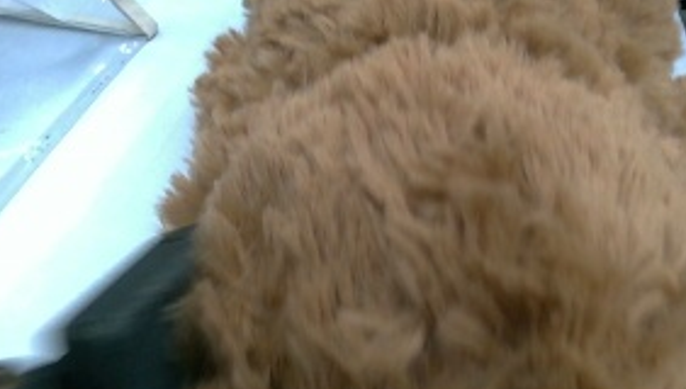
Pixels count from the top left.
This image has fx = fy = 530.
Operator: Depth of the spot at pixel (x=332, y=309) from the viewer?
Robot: around 6.1 cm
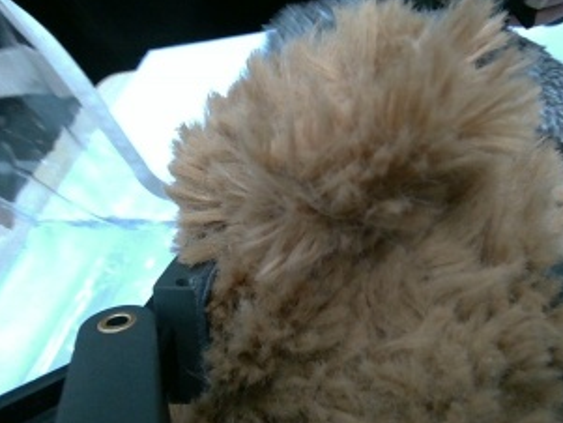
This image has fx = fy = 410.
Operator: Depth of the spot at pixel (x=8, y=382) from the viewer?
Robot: around 31.0 cm
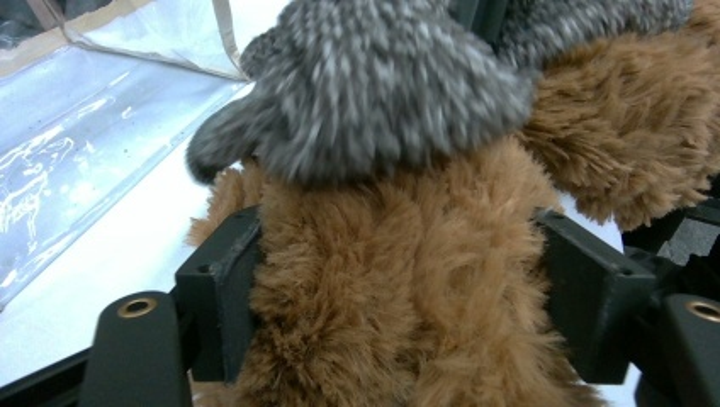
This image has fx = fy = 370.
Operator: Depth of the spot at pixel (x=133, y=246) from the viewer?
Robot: around 21.1 cm
